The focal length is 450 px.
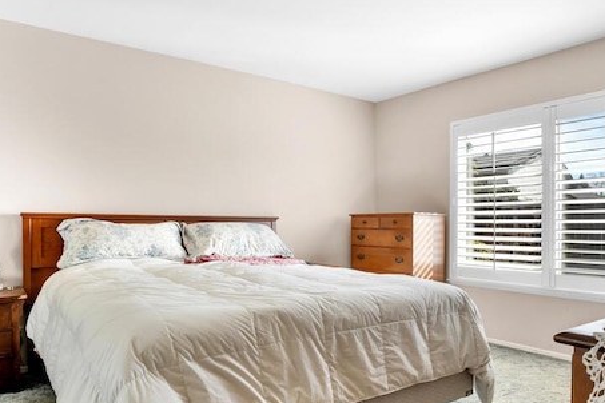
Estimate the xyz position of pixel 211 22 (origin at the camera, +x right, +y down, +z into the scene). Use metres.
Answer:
(-0.62, -1.21, 3.10)

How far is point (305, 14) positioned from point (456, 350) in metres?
2.24

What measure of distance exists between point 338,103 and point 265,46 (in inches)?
58.1

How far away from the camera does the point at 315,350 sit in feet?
5.40

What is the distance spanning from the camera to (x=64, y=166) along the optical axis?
3.19m

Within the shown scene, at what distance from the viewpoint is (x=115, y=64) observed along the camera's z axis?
344 cm

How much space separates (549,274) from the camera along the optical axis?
3469 mm

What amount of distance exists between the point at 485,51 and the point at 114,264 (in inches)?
124

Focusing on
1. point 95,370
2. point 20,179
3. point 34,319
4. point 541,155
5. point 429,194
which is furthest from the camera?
point 429,194

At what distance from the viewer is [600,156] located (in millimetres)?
3244

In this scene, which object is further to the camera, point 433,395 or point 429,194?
point 429,194

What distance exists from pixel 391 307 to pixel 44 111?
9.01 feet

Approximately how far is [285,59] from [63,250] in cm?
226

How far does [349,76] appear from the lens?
422cm

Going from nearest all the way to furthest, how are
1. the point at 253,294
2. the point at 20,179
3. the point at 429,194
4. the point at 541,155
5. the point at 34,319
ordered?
the point at 253,294 < the point at 34,319 < the point at 20,179 < the point at 541,155 < the point at 429,194

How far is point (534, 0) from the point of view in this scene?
2.77 metres

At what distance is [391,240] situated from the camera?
410 centimetres

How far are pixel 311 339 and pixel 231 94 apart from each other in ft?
9.43

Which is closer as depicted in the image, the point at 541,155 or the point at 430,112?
the point at 541,155

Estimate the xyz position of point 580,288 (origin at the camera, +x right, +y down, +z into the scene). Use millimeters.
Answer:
(2062, 653, 3309)

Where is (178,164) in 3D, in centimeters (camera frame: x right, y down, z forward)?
(-103, -30, 370)

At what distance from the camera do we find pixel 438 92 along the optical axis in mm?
4433

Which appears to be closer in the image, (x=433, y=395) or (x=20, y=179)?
(x=433, y=395)
